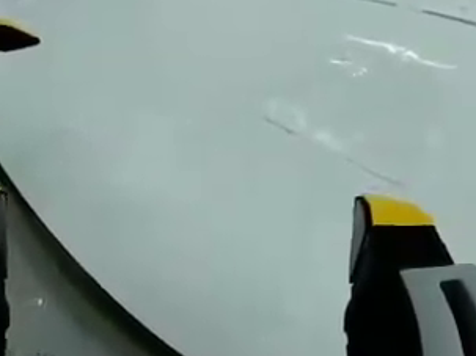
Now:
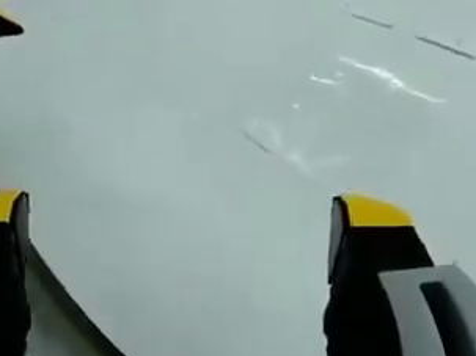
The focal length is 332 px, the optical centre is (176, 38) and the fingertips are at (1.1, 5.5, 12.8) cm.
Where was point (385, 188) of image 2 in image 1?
[409, 158]
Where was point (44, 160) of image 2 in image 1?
[70, 169]
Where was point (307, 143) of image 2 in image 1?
[329, 121]
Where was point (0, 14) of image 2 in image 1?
[15, 26]
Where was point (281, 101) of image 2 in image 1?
[296, 85]
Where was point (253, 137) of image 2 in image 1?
[275, 120]
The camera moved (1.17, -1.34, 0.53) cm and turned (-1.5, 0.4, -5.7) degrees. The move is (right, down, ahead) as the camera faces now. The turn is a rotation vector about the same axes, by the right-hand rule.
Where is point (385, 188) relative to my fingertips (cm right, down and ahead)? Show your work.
Match in image 1: (409, 158)
Lens distortion: too large to triangulate
Depth by eye: about 23.1 cm
Right of the camera: about 18.6 cm
Down from the camera: about 13.5 cm
Offset = (right, down, depth) - fingertips = (18.6, 13.5, 23.1) - (1.1, 5.5, 12.8) = (17.5, 8.0, 10.3) cm
Between the fingers? no
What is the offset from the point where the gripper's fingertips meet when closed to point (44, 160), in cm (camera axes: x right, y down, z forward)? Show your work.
Match in image 1: (70, 169)
Lens distortion: too large to triangulate
Depth by eye: about 29.2 cm
Right of the camera: about -12.9 cm
Down from the camera: about 12.1 cm
Offset = (right, down, depth) - fingertips = (-12.9, 12.1, 29.2) - (1.1, 5.5, 12.8) = (-14.0, 6.6, 16.4) cm
Between the fingers? no
